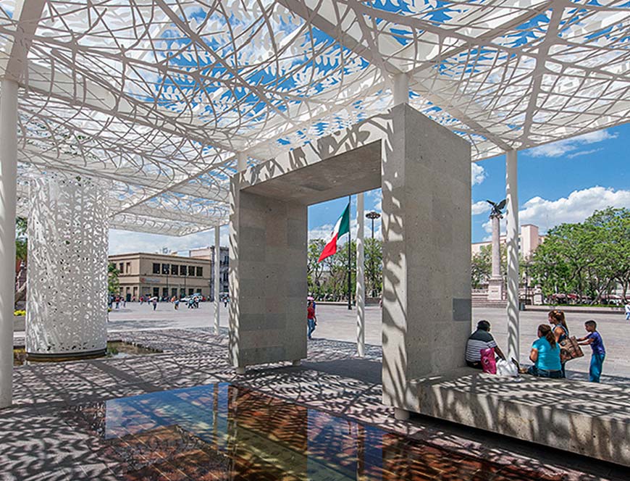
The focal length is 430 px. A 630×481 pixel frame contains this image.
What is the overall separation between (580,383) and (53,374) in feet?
36.5

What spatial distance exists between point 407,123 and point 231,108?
6128 millimetres

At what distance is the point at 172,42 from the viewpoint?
9555 millimetres

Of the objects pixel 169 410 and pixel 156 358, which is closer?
pixel 169 410

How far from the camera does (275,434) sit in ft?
19.8

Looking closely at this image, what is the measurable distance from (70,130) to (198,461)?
1182 cm

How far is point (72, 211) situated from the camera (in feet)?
44.6

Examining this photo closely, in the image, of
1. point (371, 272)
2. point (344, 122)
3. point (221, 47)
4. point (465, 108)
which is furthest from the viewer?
point (371, 272)

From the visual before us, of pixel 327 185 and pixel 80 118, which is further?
pixel 80 118

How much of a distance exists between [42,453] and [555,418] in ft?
20.5

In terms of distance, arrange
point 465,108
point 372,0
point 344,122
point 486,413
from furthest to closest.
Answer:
point 344,122
point 465,108
point 372,0
point 486,413

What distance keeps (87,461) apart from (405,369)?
4.43m

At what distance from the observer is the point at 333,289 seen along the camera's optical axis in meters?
64.8

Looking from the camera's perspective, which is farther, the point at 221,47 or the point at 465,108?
the point at 465,108

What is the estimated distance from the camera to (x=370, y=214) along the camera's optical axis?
55969 millimetres

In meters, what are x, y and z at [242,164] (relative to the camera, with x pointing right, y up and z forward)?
(-2.52, 2.65, 14.98)

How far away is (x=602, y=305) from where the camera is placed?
42.6 meters

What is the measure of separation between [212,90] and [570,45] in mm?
8746

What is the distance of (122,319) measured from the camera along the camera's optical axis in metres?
29.0

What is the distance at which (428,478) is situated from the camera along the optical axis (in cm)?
461

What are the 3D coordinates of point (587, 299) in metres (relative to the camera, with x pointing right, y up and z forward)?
(34.12, -7.38, 53.50)

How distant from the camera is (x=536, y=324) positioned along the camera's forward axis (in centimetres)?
2500

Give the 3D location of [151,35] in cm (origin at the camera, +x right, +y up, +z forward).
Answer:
(-357, 447, 934)
